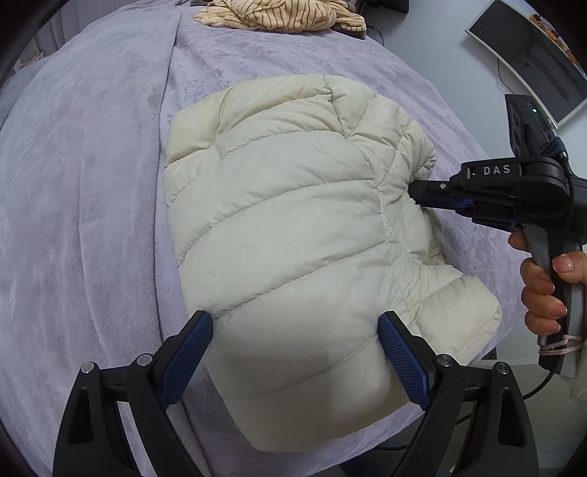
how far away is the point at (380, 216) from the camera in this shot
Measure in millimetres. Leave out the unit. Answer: 125
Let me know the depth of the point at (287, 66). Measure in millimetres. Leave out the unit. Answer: 313
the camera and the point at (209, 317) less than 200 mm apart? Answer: Yep
